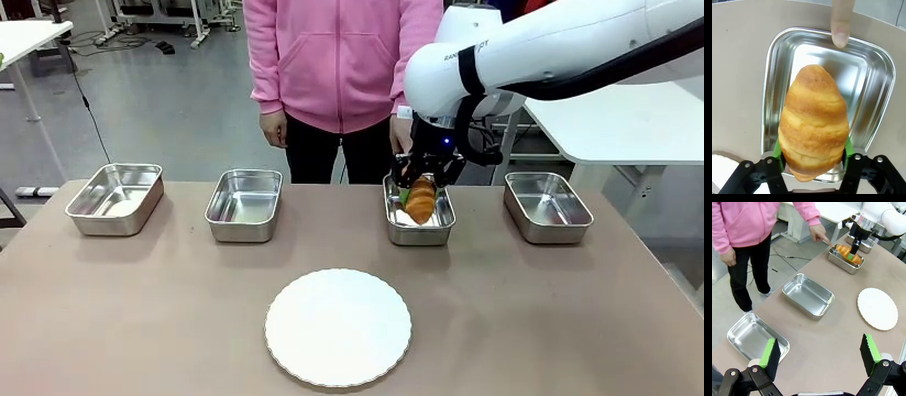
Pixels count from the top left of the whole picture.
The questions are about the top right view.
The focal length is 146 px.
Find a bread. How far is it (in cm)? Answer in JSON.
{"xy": [812, 121], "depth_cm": 9.6}
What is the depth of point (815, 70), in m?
0.096
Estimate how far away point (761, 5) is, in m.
0.162
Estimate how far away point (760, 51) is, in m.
0.186
